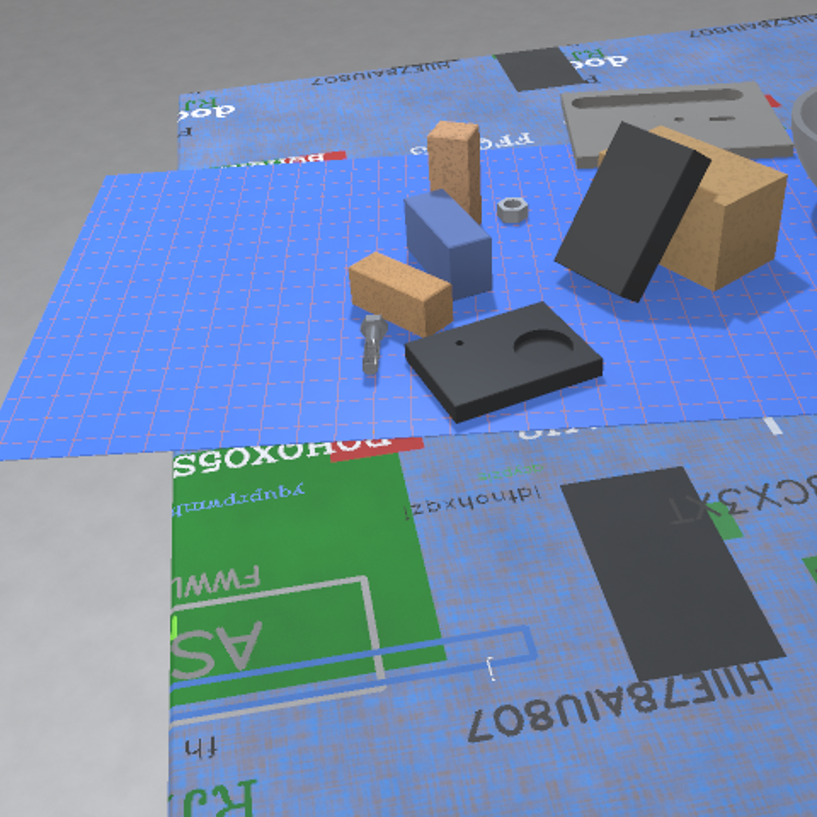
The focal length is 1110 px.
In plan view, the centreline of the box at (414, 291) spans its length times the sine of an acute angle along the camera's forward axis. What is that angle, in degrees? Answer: 43°
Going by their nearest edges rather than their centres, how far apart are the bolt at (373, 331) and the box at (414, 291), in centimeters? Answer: 0.8 cm
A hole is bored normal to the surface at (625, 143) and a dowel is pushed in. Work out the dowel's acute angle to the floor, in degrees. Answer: 36°
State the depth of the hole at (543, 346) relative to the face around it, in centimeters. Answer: 0.5 cm
